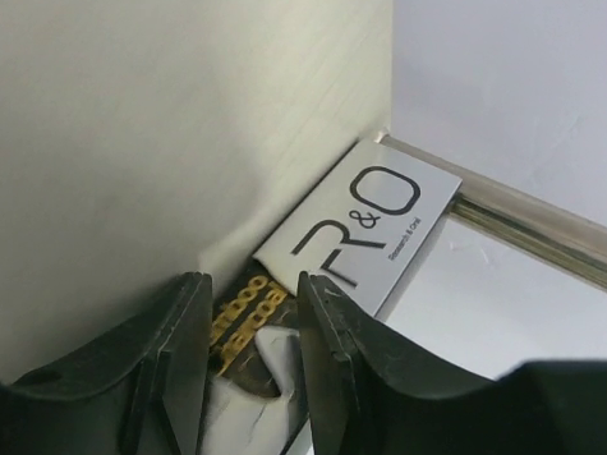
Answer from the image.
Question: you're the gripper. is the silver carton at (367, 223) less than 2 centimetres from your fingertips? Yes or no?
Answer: No

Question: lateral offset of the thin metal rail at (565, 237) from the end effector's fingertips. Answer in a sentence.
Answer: With respect to the gripper tips, the lateral displacement of the thin metal rail at (565, 237) is 13.0 centimetres right.

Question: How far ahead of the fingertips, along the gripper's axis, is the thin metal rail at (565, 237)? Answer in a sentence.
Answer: Projected onto the approach axis, the distance from the fingertips to the thin metal rail at (565, 237) comes to 4.1 centimetres.

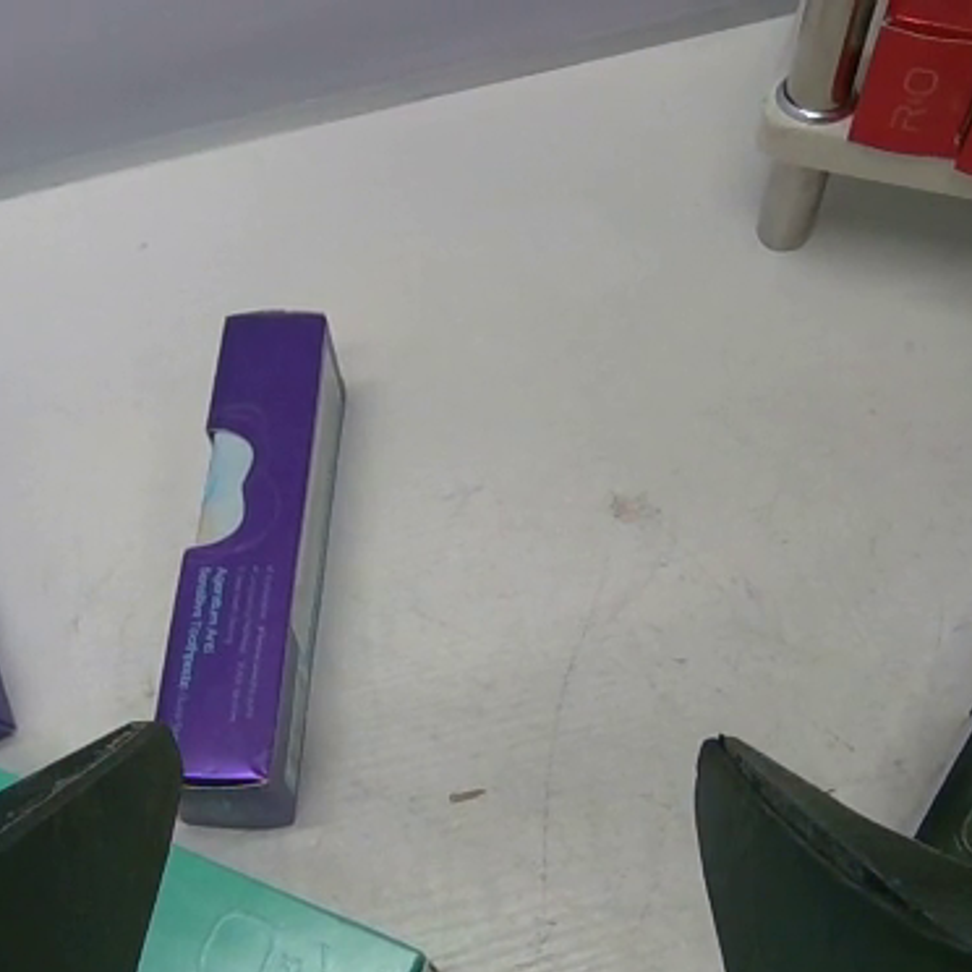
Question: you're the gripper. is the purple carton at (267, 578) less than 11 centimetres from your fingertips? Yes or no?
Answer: No

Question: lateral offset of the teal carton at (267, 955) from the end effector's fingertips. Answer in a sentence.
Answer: With respect to the gripper tips, the lateral displacement of the teal carton at (267, 955) is 5.1 centimetres left.

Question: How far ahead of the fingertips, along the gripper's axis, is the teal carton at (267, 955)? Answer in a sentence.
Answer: Projected onto the approach axis, the distance from the fingertips to the teal carton at (267, 955) comes to 3.1 centimetres.

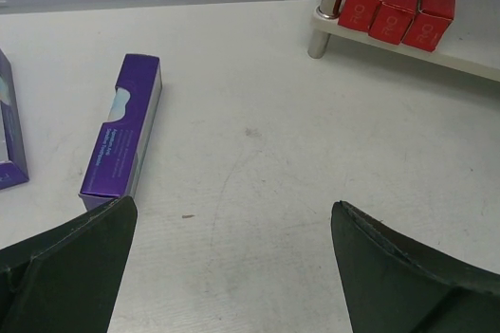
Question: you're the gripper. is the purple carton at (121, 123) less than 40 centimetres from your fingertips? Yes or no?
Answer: Yes

